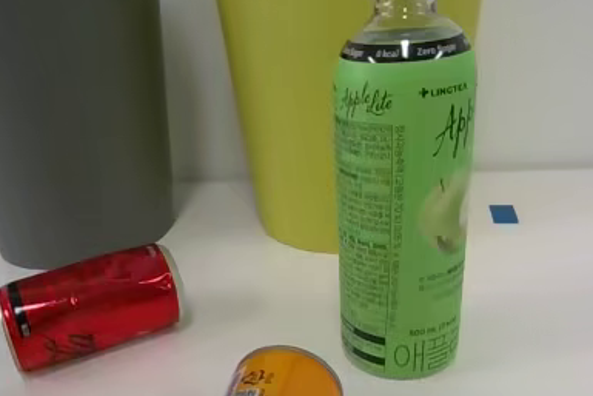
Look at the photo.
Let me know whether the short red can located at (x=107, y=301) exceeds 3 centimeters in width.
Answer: yes
